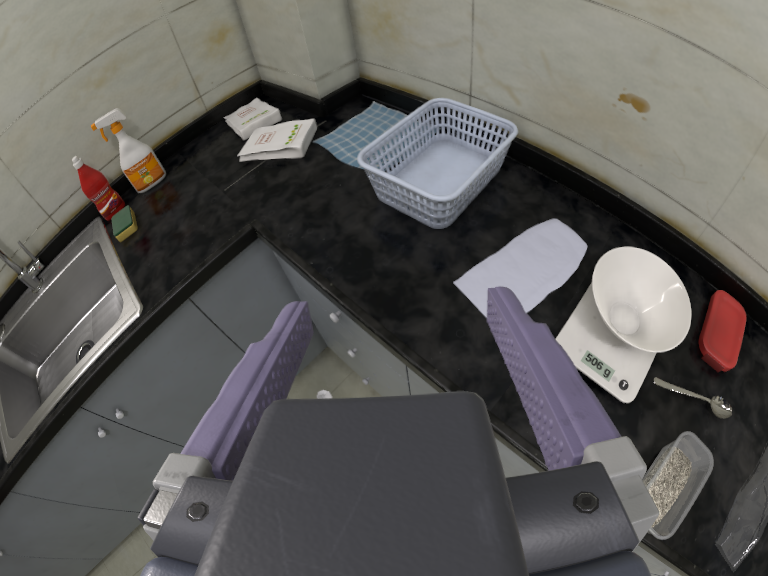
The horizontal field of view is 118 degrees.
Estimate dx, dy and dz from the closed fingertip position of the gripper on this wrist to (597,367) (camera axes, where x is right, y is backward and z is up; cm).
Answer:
(33.2, -34.7, -11.6)

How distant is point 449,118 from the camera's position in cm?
81.4

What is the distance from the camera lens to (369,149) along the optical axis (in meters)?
0.71

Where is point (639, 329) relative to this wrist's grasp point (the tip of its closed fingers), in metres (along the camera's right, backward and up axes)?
(0.426, -0.358, -0.060)

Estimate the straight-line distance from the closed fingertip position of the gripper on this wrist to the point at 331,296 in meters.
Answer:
0.50

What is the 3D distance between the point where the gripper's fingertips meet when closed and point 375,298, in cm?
47.9

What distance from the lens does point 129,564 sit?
96.5cm

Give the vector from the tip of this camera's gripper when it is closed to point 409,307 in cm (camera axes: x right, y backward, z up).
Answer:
(3.7, -46.2, -2.3)

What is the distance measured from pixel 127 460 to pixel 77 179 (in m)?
0.84

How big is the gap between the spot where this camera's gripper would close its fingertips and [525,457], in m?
0.45

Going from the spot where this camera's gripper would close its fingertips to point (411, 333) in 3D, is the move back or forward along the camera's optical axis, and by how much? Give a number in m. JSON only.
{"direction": "forward", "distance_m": 0.437}

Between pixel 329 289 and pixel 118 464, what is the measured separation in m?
0.87

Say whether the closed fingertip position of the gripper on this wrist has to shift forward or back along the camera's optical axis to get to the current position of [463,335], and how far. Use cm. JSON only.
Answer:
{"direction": "forward", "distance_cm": 42.5}

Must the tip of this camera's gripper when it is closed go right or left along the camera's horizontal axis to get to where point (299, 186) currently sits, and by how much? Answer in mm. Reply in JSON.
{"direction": "left", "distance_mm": 202}

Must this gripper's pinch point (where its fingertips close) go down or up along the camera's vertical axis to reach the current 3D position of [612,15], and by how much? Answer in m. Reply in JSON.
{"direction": "up", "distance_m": 0.461}

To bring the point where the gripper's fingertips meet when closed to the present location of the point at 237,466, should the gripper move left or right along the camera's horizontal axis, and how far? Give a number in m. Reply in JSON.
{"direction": "left", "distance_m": 0.044}

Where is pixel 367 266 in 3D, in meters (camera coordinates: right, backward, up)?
(-0.030, -0.684, 0.040)

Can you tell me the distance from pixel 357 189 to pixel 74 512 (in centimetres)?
130.5

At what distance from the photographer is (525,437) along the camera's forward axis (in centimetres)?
49.4

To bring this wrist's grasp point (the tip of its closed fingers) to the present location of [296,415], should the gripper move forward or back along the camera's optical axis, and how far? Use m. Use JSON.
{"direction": "back", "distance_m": 0.122}
